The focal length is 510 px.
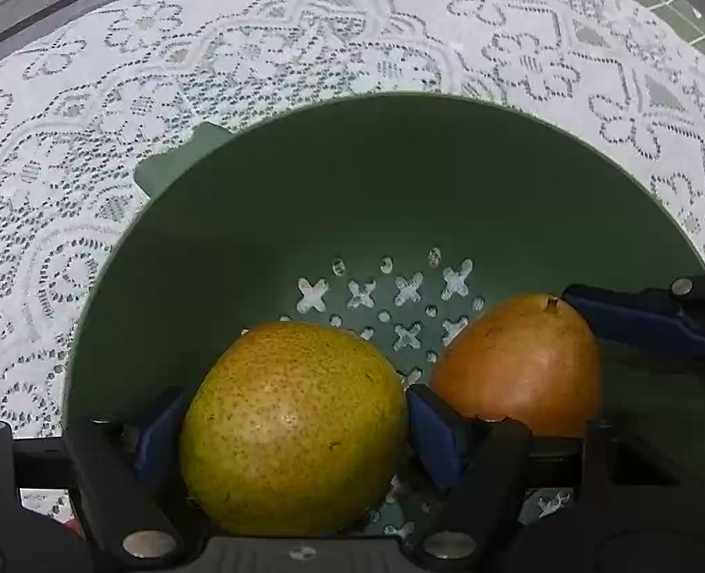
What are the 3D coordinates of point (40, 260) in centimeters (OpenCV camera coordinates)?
(-15.9, -1.3, 22.8)

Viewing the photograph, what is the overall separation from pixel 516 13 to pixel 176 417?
0.351 metres

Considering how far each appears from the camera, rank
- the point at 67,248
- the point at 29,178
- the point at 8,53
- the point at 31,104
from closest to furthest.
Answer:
the point at 67,248 < the point at 29,178 < the point at 31,104 < the point at 8,53

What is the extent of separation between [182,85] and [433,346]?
0.212m

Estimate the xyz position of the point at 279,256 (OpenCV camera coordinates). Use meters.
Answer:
(-0.028, -0.012, 0.197)

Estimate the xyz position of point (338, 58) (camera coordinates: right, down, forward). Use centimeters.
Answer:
(-0.7, -13.9, 29.2)

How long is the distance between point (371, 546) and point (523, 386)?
8.5 centimetres

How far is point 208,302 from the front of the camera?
0.171m

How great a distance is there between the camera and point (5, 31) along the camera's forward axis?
989mm

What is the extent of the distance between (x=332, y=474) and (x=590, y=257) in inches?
5.02

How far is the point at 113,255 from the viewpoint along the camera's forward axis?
0.442 feet

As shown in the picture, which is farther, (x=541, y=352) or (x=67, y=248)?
(x=67, y=248)

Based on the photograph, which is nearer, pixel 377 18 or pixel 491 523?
pixel 491 523

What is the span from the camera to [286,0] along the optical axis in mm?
322

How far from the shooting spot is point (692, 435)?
13.6 centimetres

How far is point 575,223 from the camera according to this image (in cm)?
17.8

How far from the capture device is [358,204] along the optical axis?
198 mm

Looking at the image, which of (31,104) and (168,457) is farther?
(31,104)

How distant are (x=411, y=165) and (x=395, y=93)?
3.1 centimetres

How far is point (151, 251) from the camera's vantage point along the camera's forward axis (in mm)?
146

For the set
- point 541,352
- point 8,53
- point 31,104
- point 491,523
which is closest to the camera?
point 491,523

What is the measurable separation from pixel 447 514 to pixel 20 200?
0.919 feet

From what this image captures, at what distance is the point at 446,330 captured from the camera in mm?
218
